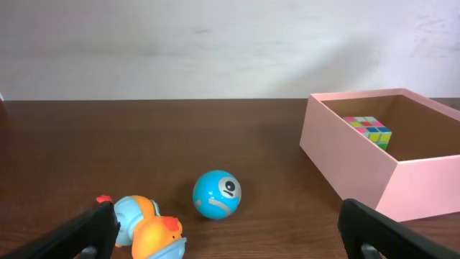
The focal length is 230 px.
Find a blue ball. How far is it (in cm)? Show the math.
Location: (218, 189)
Edges: (217, 170), (217, 219)
Span in pixels = 219 - 170 = 49 px
Real span ≈ 5.4 cm
Depth = focal length * real span / span in pixels = 230 * 5.4 / 49 = 25.3 cm
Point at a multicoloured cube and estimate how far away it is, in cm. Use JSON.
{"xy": [368, 126], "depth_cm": 38.1}
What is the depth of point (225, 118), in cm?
52.6
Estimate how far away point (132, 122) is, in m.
0.50
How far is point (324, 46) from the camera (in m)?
0.57
